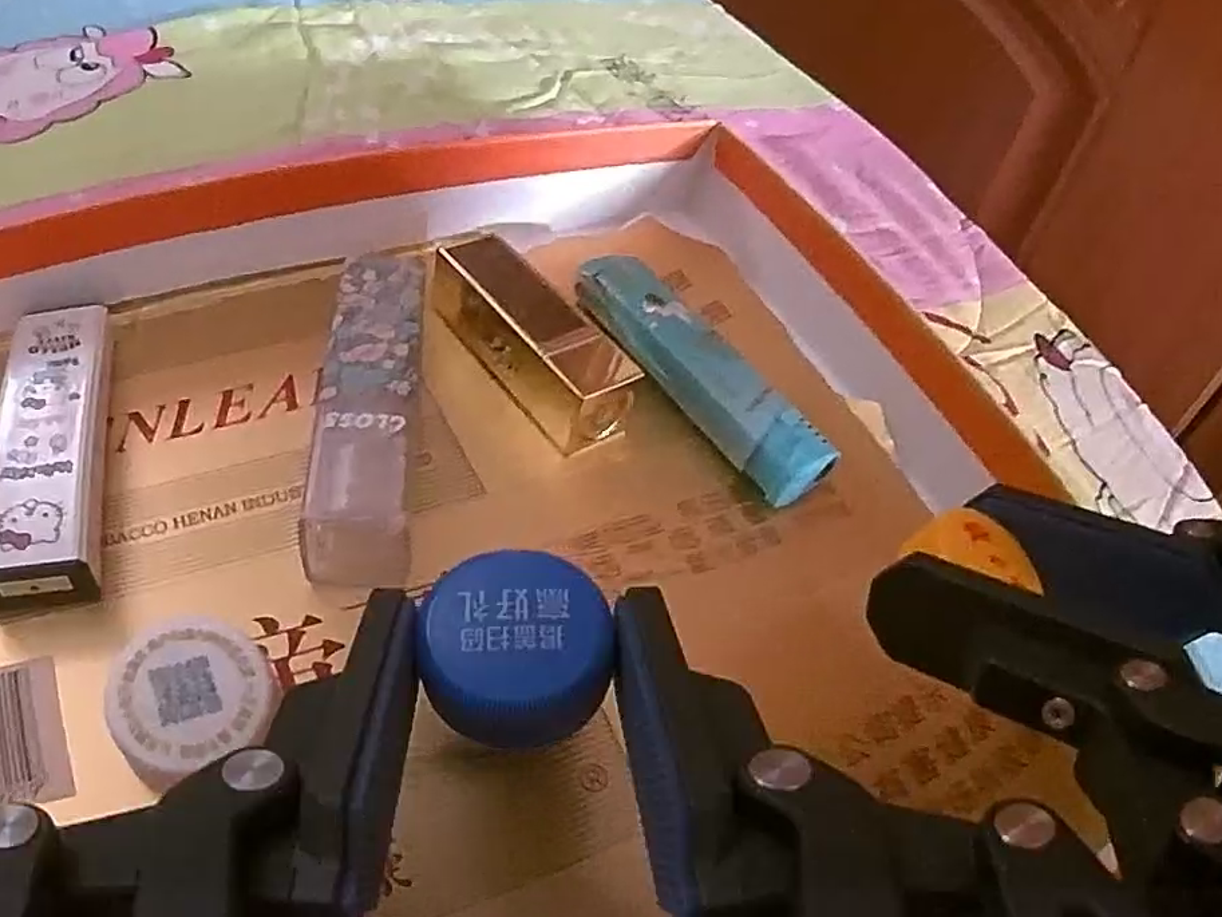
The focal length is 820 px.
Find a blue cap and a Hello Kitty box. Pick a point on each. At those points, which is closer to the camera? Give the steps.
Blue cap: at (515, 637), depth ~ 11.2 cm
Hello Kitty box: at (47, 457), depth ~ 14.4 cm
Compare the depths: 11.2 < 14.4
Closer: blue cap
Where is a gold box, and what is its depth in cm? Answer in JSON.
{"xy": [542, 350], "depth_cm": 17.7}
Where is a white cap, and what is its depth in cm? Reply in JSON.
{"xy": [190, 698], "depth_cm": 11.5}
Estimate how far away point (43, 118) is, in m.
0.260
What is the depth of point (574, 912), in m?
0.116
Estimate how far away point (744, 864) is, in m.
0.069
